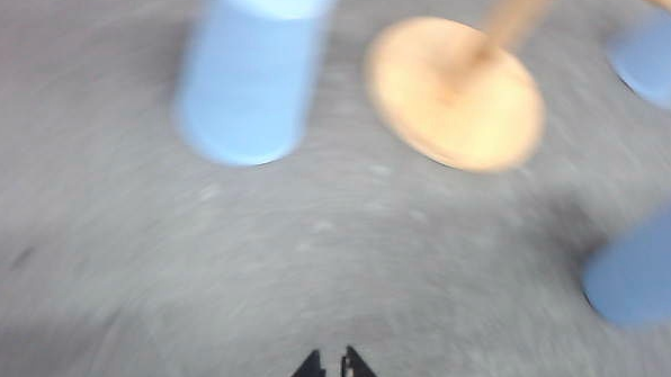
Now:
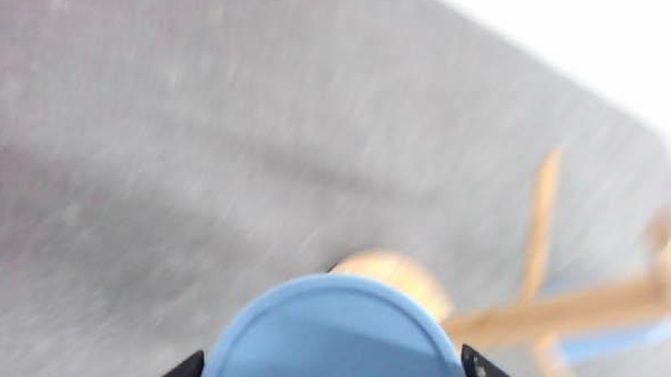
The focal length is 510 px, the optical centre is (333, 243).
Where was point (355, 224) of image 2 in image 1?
[390, 3]
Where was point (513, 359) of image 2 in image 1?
[594, 100]
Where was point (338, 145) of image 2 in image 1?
out of view
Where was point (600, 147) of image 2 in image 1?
out of view
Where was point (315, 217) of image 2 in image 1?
[350, 1]
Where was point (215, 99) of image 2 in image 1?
out of view
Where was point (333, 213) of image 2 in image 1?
out of view
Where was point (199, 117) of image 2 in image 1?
out of view
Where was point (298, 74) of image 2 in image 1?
out of view
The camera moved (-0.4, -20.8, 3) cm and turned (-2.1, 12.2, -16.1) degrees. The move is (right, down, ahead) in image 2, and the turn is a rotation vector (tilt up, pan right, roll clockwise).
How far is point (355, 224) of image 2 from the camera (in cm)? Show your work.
In image 1: (390, 3)
Lens distortion: small
Without the rotation = (390, 3) rotated by (2.1, -12.2, 16.1) degrees = (350, -6)
Parallax in y = -6 - 224 = -230 px
Pixels from centre = -6 - 243 = -249 px
Depth = (focal length * move down - pixels from centre * move ahead) / parallax = (510 * (-20.8) - (-249) * 3) / (-230) = (-10608 - (-747)) / (-230) = -9861 / (-230) = 42.9 cm
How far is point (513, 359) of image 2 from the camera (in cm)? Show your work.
In image 1: (594, 100)
Lens distortion: small
Without the rotation = (594, 100) rotated by (2.1, -12.2, 16.1) degrees = (500, 151)
Parallax in y = 151 - 359 = -208 px
Pixels from centre = 151 - 243 = -92 px
Depth = (focal length * move down - pixels from centre * move ahead) / parallax = (510 * (-20.8) - (-92) * 3) / (-208) = (-10608 - (-276)) / (-208) = -10332 / (-208) = 49.7 cm
